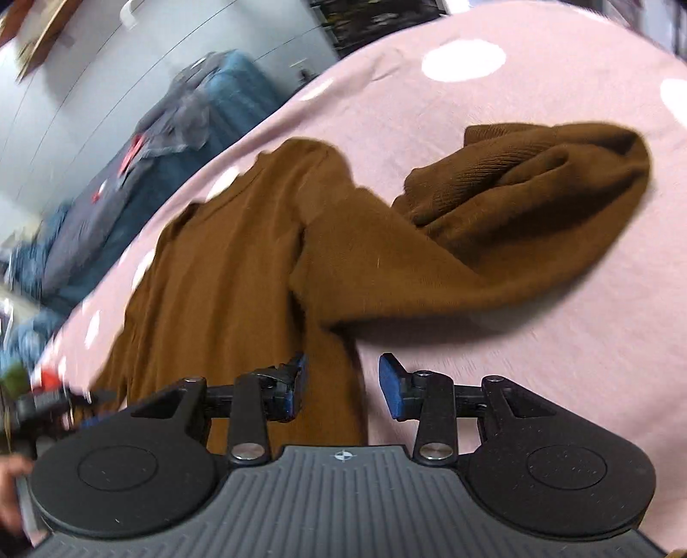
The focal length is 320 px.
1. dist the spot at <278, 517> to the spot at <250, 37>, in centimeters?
152.2 centimeters
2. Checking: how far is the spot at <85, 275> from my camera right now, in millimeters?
1115 millimeters
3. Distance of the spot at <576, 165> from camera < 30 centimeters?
yes
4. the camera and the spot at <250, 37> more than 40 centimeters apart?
yes
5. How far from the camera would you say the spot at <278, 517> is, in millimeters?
40 millimeters
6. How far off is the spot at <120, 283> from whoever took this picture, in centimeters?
54.3 centimeters
